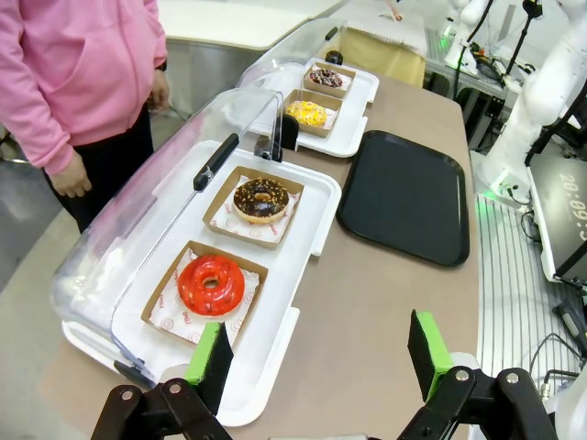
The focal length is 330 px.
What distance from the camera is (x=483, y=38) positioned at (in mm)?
1917

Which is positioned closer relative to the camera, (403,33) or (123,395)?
(123,395)

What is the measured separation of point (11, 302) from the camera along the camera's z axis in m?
1.206

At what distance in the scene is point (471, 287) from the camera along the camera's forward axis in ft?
1.737

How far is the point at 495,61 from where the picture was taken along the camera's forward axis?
6.015 feet

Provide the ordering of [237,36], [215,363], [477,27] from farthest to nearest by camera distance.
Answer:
[477,27]
[237,36]
[215,363]

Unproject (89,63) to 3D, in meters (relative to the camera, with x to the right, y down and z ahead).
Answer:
(-0.408, -0.323, 0.521)

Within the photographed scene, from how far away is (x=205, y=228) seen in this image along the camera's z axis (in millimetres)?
537

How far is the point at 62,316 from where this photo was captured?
0.292 m

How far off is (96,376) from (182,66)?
220.1 cm

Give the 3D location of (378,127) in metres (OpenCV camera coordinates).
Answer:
(0.217, -0.249, 0.809)

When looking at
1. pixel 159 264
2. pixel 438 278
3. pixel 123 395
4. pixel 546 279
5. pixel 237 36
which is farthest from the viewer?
pixel 237 36

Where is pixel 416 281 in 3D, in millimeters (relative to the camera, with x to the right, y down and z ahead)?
(206, 95, 525)

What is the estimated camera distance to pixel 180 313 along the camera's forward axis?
1.431 feet

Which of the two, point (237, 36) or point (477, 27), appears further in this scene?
point (477, 27)

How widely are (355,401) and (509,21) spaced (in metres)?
2.650

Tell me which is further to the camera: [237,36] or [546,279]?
[237,36]

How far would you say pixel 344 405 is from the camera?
38.7 centimetres

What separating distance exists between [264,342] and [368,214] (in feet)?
1.013

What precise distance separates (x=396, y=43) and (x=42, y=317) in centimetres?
226.0

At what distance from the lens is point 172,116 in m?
2.283

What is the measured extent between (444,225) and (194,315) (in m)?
0.490

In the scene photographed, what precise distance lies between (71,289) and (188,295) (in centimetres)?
17.1
